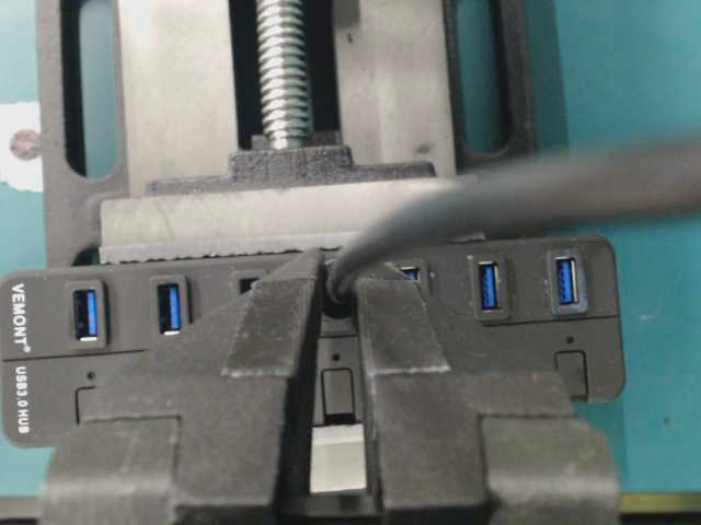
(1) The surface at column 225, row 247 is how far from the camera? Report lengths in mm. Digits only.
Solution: 180
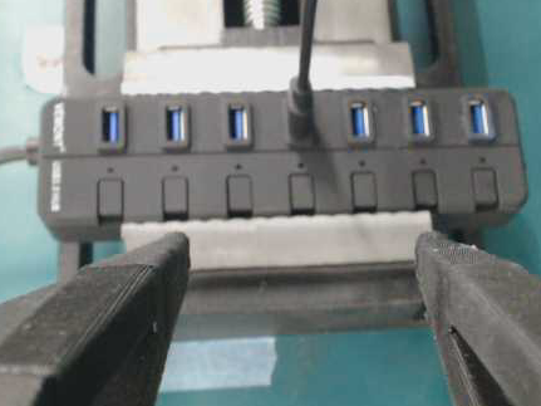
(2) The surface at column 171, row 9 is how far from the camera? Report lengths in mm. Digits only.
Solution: 322
